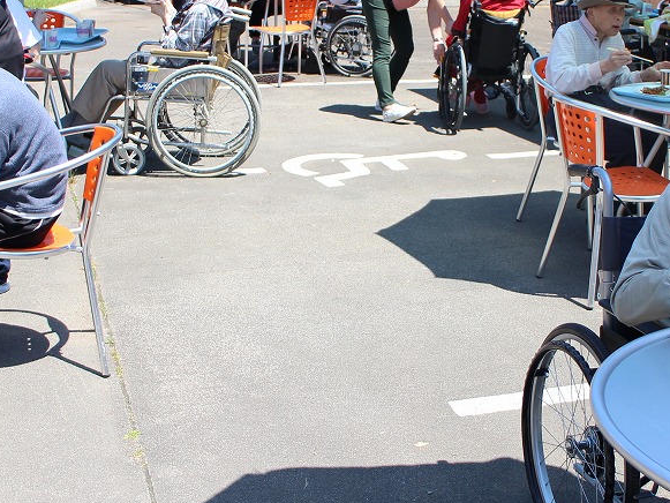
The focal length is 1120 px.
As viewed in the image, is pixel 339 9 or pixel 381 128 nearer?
pixel 381 128

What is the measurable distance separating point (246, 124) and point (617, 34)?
295 centimetres

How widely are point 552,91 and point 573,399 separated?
2.76m

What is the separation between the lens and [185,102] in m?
7.50

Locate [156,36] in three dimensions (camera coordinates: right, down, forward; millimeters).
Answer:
(-2292, -2762, 14231)

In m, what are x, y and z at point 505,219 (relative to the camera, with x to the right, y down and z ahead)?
(1.03, -0.19, 6.73)

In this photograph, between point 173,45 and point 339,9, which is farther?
point 339,9

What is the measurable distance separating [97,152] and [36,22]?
15.6 feet

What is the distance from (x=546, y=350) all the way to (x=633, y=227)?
1.42ft

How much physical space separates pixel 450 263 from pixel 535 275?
46 cm

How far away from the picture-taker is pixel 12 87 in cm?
427

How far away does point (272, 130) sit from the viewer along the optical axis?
29.7ft

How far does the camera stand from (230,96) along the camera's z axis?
8705 millimetres

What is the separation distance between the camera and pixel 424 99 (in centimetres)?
1054

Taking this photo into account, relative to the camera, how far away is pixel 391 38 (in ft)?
30.8

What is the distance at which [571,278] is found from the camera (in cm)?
574

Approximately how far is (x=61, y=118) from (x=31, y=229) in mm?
4409

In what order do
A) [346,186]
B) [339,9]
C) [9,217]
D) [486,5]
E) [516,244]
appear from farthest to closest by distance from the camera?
[339,9] → [486,5] → [346,186] → [516,244] → [9,217]

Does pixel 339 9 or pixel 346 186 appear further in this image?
pixel 339 9

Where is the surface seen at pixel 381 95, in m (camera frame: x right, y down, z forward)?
(0.39, -1.33, 9.43)

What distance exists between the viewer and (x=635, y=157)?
5924 millimetres

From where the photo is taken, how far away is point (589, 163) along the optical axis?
17.6 ft

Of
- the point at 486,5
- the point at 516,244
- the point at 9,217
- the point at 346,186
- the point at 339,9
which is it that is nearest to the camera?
the point at 9,217
